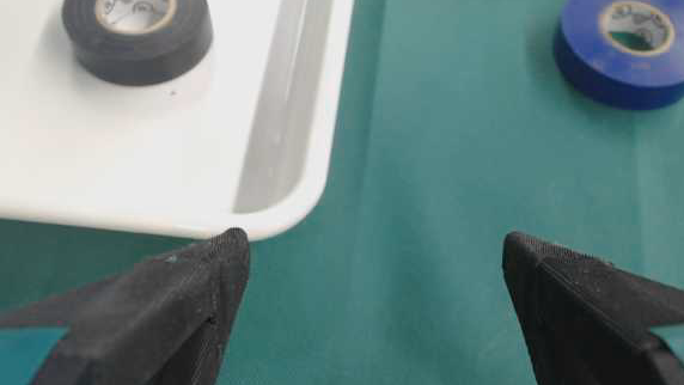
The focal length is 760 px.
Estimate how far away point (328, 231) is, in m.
0.325
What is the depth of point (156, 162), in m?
0.337
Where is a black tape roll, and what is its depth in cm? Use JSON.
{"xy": [136, 14], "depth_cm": 37.5}
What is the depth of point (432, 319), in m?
0.307
